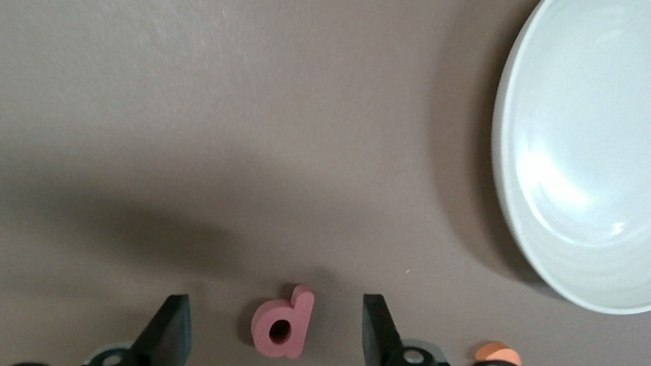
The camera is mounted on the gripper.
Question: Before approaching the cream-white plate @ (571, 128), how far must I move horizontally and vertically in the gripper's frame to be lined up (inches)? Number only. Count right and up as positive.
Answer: [6.2, 2.7]

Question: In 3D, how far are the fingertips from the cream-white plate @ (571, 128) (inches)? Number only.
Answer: 7.4

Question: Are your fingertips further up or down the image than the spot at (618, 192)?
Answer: down

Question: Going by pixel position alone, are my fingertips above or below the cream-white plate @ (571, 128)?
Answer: below

